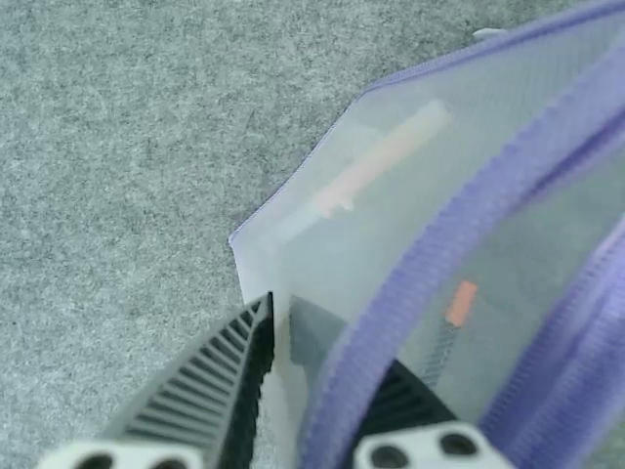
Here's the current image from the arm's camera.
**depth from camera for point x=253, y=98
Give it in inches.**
The depth is 10.9 in.

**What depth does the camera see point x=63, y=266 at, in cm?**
It's roughly 28.0 cm from the lens.

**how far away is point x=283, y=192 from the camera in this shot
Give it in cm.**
It's roughly 25.9 cm from the lens.

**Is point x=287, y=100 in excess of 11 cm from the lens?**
Yes.

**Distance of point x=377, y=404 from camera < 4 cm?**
No.

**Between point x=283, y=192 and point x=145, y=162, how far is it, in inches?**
approx 3.7 in

